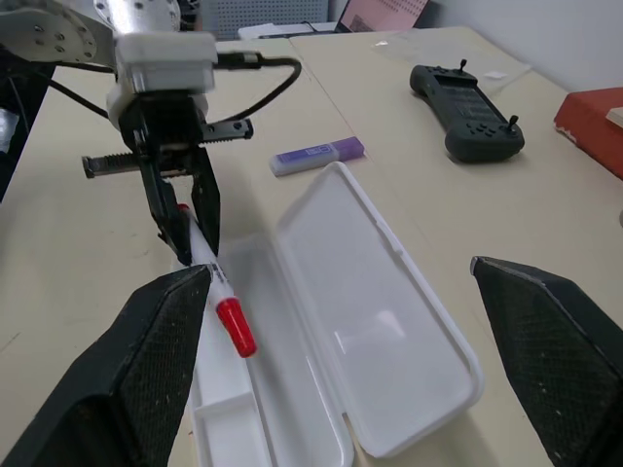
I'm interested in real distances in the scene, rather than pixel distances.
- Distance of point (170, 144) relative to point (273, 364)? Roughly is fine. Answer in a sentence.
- The distance is about 163 mm.
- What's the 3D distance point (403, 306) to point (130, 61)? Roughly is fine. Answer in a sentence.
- My estimate is 203 mm.
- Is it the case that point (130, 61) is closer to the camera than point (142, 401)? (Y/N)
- N.
